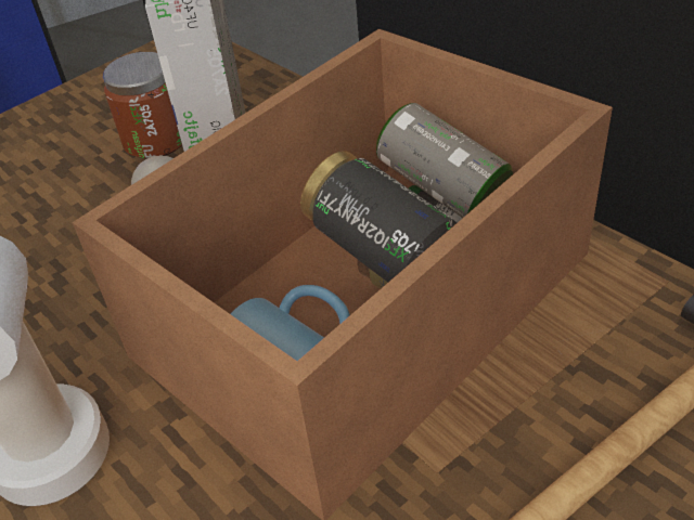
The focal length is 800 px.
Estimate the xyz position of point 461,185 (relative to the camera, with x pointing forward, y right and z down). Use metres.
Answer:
(0.739, 0.105, -0.068)

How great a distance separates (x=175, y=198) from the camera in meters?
0.692

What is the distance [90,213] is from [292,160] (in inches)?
8.75

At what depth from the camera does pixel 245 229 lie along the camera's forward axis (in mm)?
781

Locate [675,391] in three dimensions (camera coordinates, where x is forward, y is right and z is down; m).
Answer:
(0.648, 0.260, 0.105)

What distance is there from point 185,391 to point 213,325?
0.529 feet

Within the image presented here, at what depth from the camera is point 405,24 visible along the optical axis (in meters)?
1.440

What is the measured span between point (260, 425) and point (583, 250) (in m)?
0.380

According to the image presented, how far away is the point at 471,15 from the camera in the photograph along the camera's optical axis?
131.2 centimetres

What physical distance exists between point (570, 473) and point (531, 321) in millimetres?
176

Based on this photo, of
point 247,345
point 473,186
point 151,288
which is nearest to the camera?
point 247,345

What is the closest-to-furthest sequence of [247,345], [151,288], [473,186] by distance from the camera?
[247,345], [151,288], [473,186]

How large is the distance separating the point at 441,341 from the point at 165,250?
260 millimetres

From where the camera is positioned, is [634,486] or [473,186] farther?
[473,186]

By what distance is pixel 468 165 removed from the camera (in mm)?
739

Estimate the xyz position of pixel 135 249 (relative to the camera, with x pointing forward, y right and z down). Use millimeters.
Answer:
(606, -163, -8)

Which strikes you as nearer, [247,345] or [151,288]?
[247,345]

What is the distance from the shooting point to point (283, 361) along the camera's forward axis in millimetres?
513

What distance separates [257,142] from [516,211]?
0.252 meters

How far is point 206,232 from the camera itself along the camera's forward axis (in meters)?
0.740

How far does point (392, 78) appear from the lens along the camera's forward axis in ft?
2.736

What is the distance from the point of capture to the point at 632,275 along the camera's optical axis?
2.551 feet
